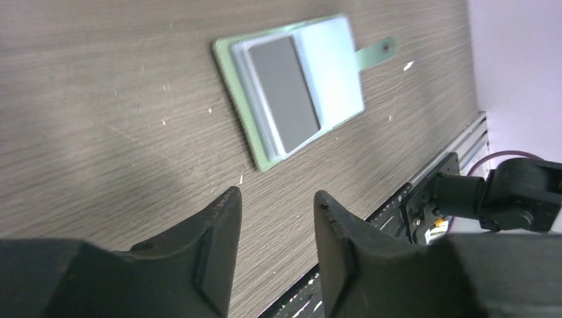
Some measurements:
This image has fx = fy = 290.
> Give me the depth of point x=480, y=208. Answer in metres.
Roughly 0.371 metres.
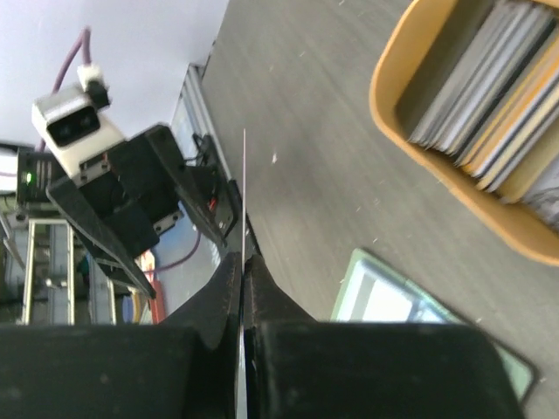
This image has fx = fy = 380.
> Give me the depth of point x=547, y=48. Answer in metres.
Roughly 0.203 metres.
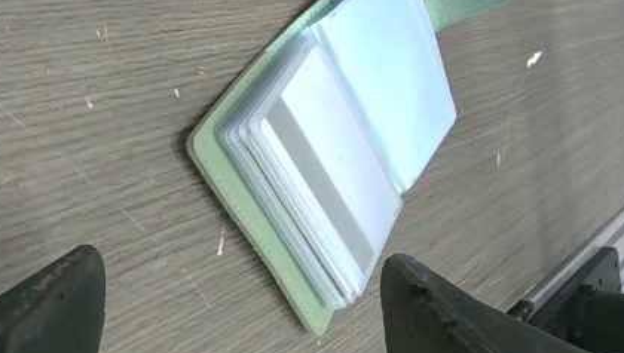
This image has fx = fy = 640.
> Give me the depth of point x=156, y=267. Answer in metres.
Roughly 0.210 metres.
